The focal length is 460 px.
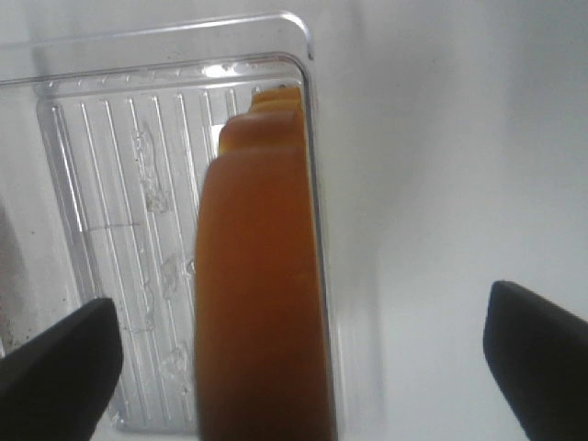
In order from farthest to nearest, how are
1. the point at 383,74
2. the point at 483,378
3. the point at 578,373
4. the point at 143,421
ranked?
the point at 143,421, the point at 483,378, the point at 383,74, the point at 578,373

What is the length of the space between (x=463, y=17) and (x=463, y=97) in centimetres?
3.0

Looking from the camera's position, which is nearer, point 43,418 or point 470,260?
point 43,418

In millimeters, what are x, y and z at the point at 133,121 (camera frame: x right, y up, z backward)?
(-73, 37, -210)

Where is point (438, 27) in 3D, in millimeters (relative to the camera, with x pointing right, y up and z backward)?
(57, 70, -182)

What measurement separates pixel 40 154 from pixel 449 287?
0.19 meters

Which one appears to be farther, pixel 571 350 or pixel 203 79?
pixel 203 79

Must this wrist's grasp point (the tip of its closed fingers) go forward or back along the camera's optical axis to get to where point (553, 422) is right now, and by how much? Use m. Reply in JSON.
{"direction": "back", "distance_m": 0.030}

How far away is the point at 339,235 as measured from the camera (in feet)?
0.69

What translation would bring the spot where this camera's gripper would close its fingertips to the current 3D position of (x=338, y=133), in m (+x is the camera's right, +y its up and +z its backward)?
(0.019, 0.062, -0.078)

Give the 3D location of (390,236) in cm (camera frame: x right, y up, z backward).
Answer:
(4.3, -1.5, -20.6)

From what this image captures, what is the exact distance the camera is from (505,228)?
19.8 centimetres

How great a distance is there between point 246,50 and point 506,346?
0.14m

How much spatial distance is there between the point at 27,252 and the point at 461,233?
20.5cm

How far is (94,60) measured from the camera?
0.638 feet

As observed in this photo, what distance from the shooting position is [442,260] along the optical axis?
20.5cm

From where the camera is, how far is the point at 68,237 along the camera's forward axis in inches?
8.55

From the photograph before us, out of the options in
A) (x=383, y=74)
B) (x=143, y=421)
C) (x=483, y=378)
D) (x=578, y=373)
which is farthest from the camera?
(x=143, y=421)

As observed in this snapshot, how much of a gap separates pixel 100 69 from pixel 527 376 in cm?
18.8

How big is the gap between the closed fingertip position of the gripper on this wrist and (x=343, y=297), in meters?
0.10

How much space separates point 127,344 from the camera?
239 mm

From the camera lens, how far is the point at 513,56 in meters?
0.18

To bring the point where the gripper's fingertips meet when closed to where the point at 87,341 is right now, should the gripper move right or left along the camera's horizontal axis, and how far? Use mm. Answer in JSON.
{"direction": "left", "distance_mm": 45}

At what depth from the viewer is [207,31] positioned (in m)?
0.19

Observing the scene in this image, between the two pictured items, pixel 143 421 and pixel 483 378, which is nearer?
pixel 483 378

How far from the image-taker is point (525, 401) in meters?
0.10

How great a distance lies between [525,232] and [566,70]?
67 mm
